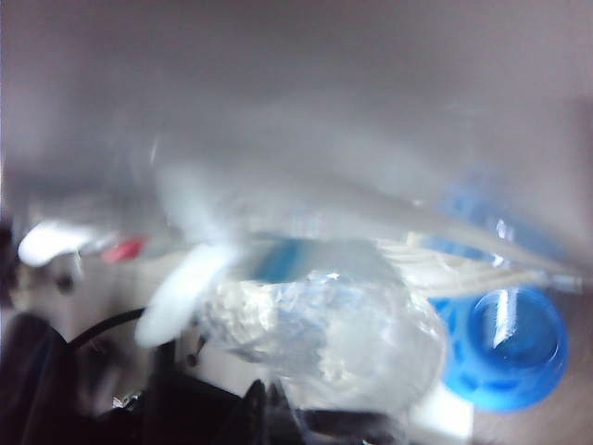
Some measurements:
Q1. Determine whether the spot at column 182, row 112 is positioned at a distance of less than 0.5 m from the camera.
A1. yes

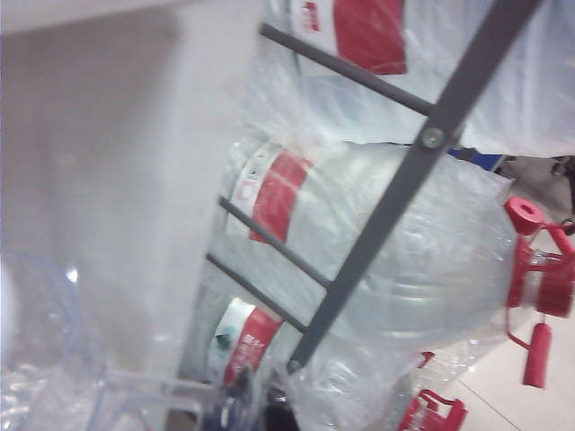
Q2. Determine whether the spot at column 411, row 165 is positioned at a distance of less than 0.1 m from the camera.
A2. no

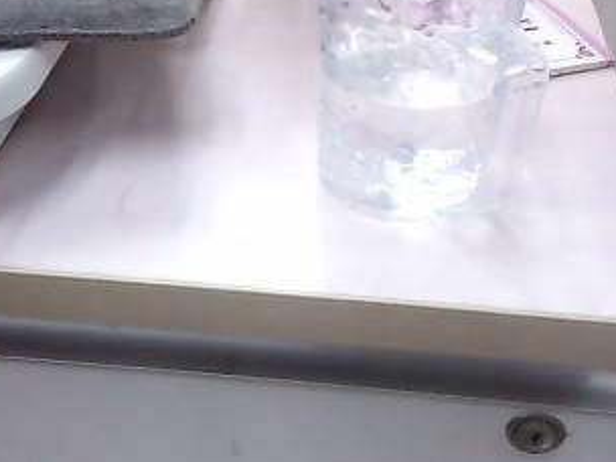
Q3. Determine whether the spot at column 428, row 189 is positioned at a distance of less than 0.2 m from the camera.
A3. no

